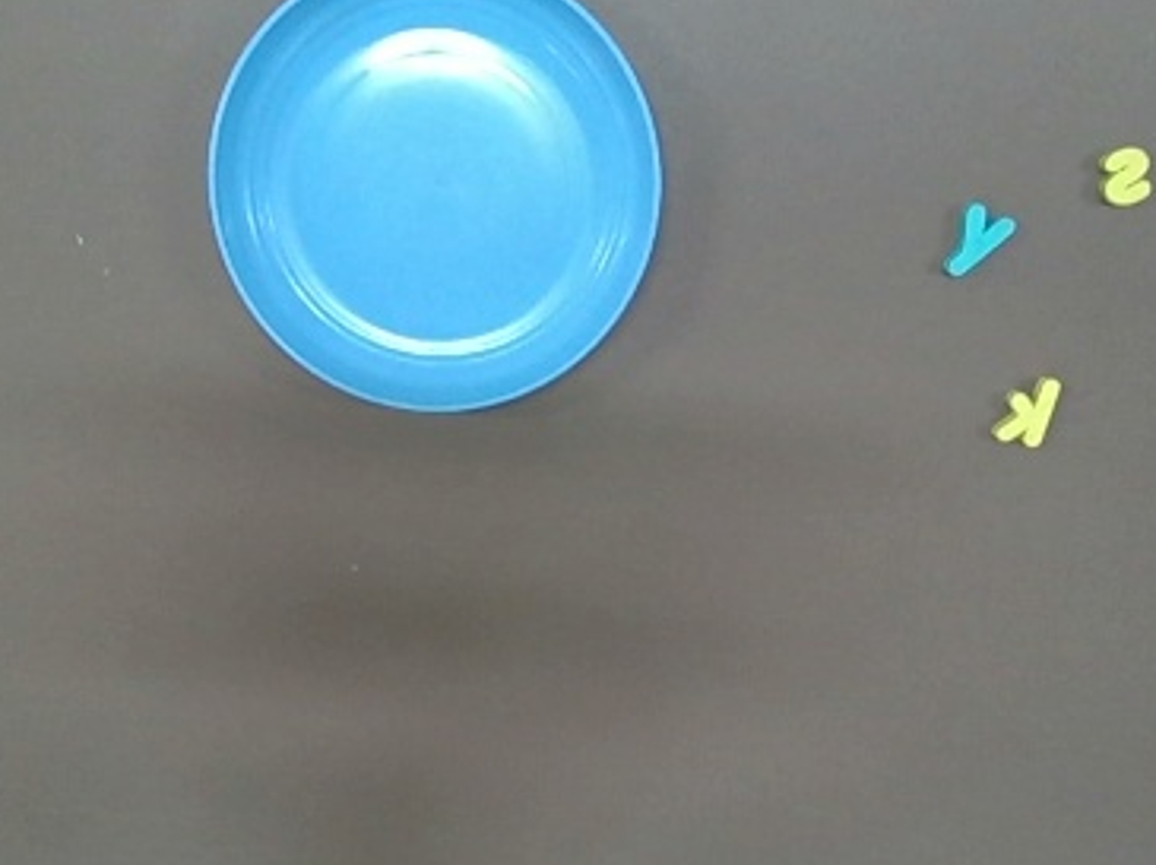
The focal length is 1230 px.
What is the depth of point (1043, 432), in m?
0.582
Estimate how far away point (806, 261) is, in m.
0.563
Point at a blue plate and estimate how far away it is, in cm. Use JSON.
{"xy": [432, 140], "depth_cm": 54.3}
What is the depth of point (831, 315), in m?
0.570
